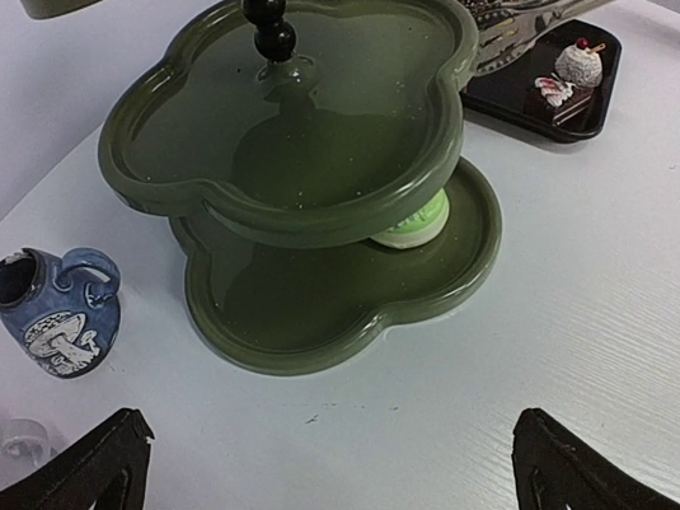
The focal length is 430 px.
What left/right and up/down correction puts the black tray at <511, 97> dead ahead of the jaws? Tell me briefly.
Shift it 18.3 centimeters to the right and 2.4 centimeters up.
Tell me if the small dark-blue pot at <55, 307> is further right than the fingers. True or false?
false
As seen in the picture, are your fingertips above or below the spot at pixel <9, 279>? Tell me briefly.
The fingertips appear below the spot at pixel <9, 279> in the picture.
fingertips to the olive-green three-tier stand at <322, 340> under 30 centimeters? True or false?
true
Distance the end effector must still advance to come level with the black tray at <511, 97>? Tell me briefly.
Around 36.3 centimeters forward.
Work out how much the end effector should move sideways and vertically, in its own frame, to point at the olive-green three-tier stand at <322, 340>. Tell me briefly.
It's 0.8 centimeters to the left and 10.7 centimeters down.
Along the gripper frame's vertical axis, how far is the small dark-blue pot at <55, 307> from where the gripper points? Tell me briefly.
It's 8.0 centimeters down in the gripper's frame.
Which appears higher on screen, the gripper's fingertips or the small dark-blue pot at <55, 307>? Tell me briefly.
In the picture, the small dark-blue pot at <55, 307> appears higher than the gripper's fingertips.
